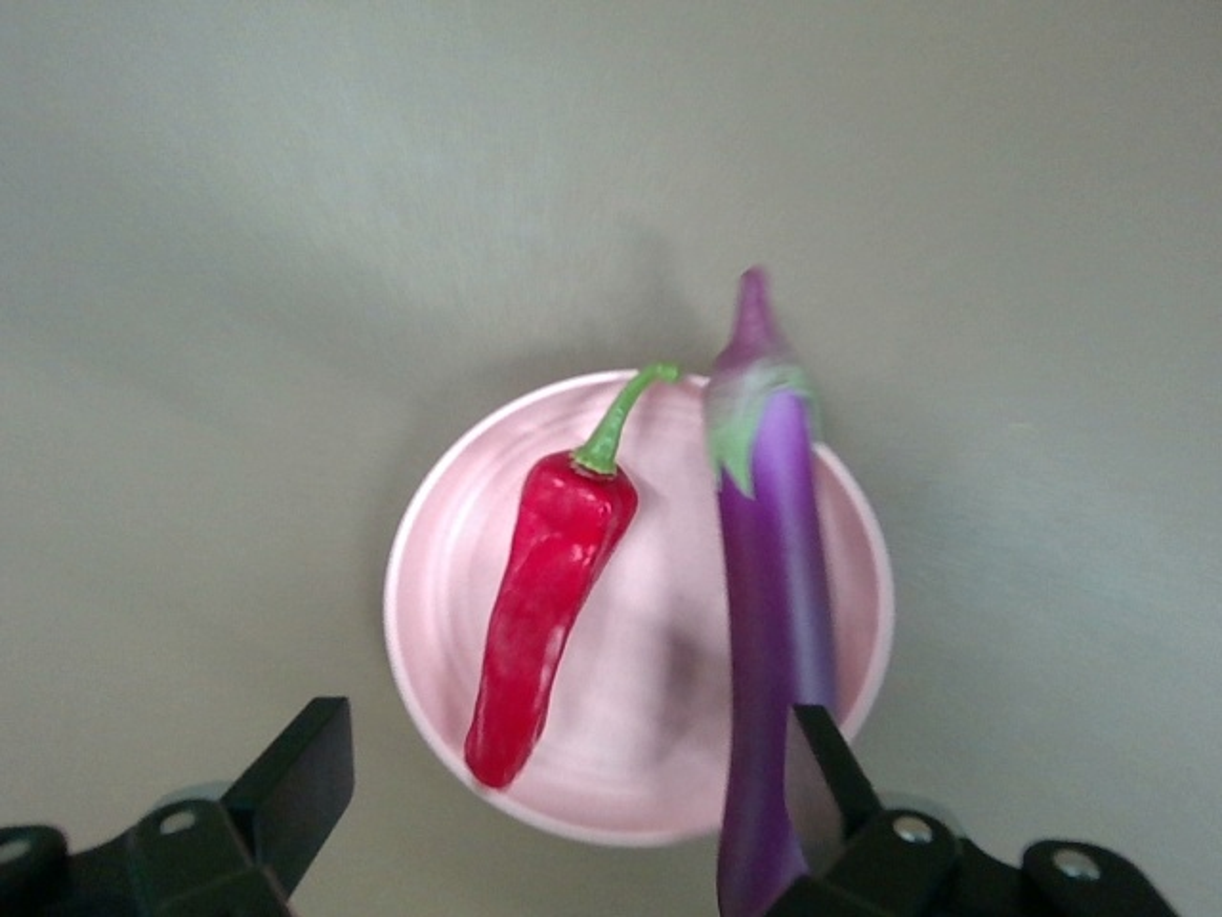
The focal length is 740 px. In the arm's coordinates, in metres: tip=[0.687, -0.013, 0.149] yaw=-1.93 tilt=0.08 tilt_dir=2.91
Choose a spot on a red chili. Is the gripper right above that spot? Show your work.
Red chili: at (545, 608)
Spot straight below the gripper: (585, 589)
Error right in the image ≈ -0.015 m
Error up in the image ≈ -0.007 m
Image right, in the arm's axes = (cos(yaw), sin(yaw)) = (cos(-1.93), sin(-1.93)) = (-0.352, -0.936)
Image up, in the arm's axes = (-sin(yaw), cos(yaw)) = (0.936, -0.352)
Move = error right × image right + error up × image up = -0.015 × (-0.352, -0.936) + (-0.007) × (0.936, -0.352) = (-0.001, 0.017) m
New position = tip + move = (0.687, -0.013) + (-0.001, 0.017) = (0.686, 0.004) m
Length of the move = √((-0.001)² + 0.017²) = 0.017 m
Lined up (within 0.02 m)? 0.017 < 0.02, so yes
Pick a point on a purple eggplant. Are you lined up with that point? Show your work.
Purple eggplant: at (774, 593)
Spot straight below the gripper: (585, 589)
Error right in the image ≈ 0.065 m
Error up in the image ≈ 0.003 m
Image right, in the arm's axes = (cos(yaw), sin(yaw)) = (cos(-1.93), sin(-1.93)) = (-0.352, -0.936)
Image up, in the arm's axes = (-sin(yaw), cos(yaw)) = (0.936, -0.352)
Move = error right × image right + error up × image up = 0.065 × (-0.352, -0.936) + 0.003 × (0.936, -0.352) = (-0.020, -0.062) m
New position = tip + move = (0.687, -0.013) + (-0.020, -0.062) = (0.667, -0.075) m
Length of the move = √((-0.020)² + (-0.062)²) = 0.065 m
Lined up (within 0.02 m)? 0.065 ≥ 0.02, so no
